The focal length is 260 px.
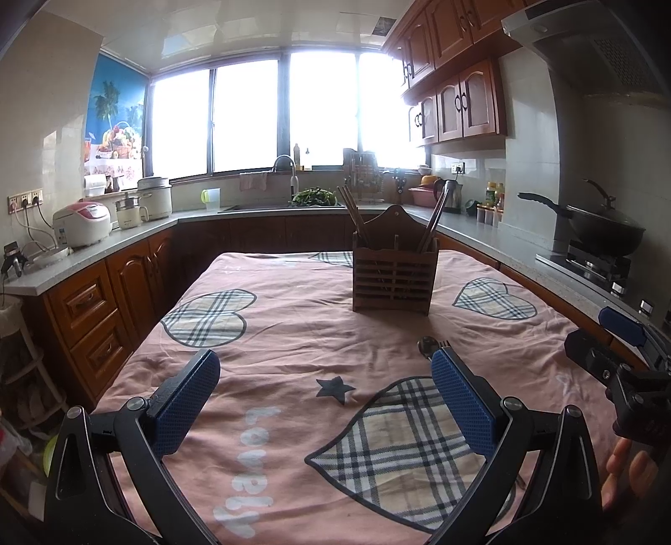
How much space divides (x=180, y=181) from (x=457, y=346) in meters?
2.375

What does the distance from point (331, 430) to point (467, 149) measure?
190.2cm

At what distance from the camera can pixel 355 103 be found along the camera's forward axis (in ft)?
6.341

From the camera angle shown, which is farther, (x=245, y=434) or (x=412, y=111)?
(x=412, y=111)

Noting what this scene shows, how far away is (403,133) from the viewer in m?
1.920

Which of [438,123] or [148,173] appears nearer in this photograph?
[438,123]

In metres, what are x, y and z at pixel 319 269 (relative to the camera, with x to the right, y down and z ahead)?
(-0.008, -0.015, 0.663)

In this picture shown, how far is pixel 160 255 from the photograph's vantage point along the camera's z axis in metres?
1.269

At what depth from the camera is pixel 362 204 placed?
169.1 centimetres

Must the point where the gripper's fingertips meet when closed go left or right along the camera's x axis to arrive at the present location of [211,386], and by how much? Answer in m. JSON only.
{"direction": "left", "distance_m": 0.045}

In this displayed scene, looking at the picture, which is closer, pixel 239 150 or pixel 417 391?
pixel 417 391

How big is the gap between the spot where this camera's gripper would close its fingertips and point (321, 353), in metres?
0.224

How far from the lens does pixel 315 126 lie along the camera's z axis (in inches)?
78.49

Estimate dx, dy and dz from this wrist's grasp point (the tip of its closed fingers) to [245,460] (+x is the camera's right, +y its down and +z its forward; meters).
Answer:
(-0.070, 0.133, 0.053)

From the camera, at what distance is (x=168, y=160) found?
77.52 inches

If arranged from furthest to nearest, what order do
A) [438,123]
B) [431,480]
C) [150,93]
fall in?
1. [150,93]
2. [438,123]
3. [431,480]

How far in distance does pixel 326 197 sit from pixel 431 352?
4.959 ft

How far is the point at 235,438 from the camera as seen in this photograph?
0.207 m

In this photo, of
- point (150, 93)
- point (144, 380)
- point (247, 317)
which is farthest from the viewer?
point (150, 93)

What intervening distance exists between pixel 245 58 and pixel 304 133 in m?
0.978

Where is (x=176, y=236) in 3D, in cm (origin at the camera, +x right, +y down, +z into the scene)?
(-93.2, -24.9, 145.7)

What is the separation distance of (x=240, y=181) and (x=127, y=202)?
930 mm

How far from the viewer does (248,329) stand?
0.391m

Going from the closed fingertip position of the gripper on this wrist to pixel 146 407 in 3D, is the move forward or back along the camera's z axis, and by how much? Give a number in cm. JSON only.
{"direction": "back", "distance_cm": 7.2}

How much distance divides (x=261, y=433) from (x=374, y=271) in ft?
1.016

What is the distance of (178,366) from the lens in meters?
0.296

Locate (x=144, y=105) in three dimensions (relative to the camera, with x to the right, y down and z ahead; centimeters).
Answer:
(-170.9, -163.5, 163.2)
